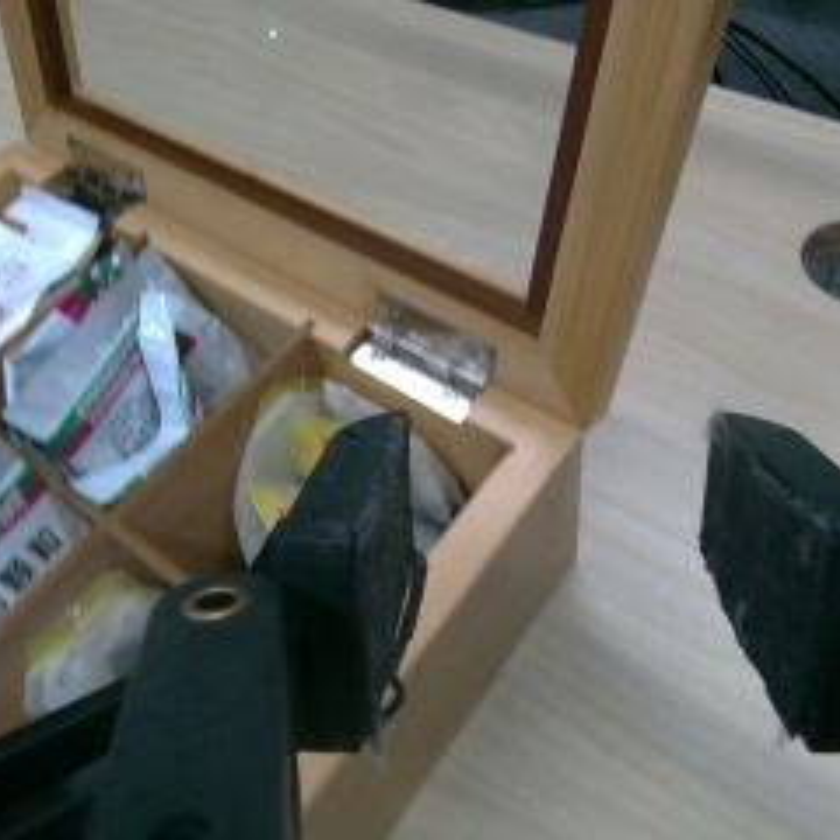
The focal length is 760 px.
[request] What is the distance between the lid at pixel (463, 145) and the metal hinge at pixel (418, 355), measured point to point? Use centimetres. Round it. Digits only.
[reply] 20
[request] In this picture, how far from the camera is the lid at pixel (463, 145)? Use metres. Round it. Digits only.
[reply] 0.37
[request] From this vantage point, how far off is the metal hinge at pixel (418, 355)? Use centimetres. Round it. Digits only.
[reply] 20
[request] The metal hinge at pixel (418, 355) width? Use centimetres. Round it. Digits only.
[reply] 2
